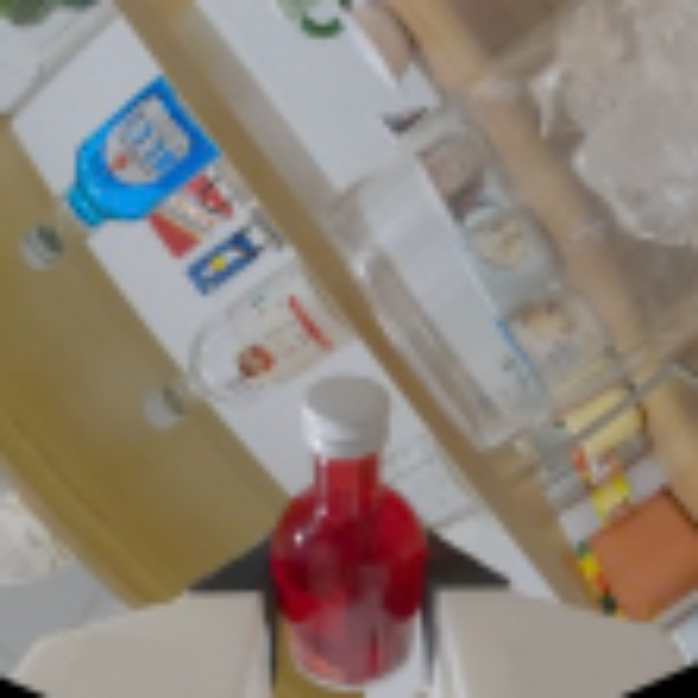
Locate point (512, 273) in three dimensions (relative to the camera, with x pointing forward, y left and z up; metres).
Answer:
(0.084, -0.026, 0.011)

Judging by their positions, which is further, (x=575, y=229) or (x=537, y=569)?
(x=537, y=569)

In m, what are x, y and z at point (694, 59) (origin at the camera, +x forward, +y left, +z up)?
(0.069, -0.059, 0.046)

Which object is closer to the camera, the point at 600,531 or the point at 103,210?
the point at 103,210

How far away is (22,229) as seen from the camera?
11.74 inches

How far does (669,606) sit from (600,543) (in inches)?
6.18

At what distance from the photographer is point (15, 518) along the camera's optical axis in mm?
238

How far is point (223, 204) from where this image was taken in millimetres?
1966

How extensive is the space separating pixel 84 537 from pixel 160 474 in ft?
0.267

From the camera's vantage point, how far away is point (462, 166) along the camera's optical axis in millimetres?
85

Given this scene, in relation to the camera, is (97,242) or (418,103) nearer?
(418,103)

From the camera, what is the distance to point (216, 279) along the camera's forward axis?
2064mm

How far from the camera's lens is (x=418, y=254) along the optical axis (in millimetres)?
86

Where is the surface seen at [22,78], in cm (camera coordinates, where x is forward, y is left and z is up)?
(179.1, 137.6, 108.6)

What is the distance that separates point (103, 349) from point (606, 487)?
674mm

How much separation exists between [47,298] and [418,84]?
5.974 feet

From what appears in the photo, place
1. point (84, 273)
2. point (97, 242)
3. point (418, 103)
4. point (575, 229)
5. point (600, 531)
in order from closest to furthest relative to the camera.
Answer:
point (575, 229)
point (84, 273)
point (600, 531)
point (418, 103)
point (97, 242)

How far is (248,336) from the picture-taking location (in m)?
0.200

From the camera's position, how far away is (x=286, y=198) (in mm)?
166

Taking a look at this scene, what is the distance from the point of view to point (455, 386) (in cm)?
9.2

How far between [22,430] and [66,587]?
6.447 feet

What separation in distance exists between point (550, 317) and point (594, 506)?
2.434 feet

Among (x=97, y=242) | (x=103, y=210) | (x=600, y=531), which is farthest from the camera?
(x=97, y=242)
